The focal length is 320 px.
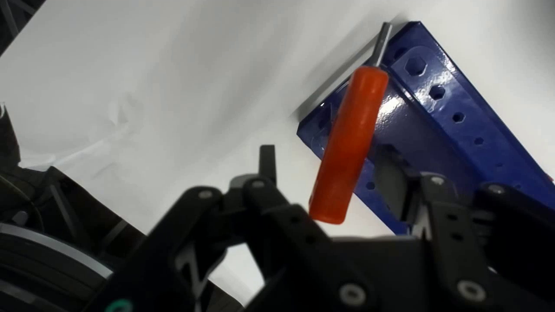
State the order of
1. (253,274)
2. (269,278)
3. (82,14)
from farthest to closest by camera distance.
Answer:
(253,274) → (82,14) → (269,278)

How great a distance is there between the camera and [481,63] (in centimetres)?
29.5

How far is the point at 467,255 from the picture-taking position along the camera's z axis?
79 millimetres

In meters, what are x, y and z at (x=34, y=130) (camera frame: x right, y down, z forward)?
(-0.226, -0.025, 0.294)

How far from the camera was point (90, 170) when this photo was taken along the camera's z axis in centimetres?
34.4

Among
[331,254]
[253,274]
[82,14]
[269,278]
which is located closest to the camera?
[331,254]

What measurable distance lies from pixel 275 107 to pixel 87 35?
188mm

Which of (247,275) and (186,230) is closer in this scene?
(186,230)

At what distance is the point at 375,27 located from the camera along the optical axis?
0.967ft

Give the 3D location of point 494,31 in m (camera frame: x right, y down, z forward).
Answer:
(0.192, -0.113, 0.284)

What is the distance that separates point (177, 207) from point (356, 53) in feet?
0.835

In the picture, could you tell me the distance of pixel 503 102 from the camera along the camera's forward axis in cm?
30.5

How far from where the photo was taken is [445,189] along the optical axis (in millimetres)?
126

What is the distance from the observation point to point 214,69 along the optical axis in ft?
1.049

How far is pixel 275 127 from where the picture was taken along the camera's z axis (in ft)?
1.109

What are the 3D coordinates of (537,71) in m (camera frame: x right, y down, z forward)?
(0.235, -0.078, 0.291)

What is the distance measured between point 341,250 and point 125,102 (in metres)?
0.313

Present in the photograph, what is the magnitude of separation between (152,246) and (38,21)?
29.5cm

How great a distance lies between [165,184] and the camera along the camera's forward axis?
1.213ft

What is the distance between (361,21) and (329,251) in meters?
0.270

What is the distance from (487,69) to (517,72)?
0.026 m

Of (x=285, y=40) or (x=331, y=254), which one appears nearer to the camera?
(x=331, y=254)

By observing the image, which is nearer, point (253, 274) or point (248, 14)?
point (248, 14)
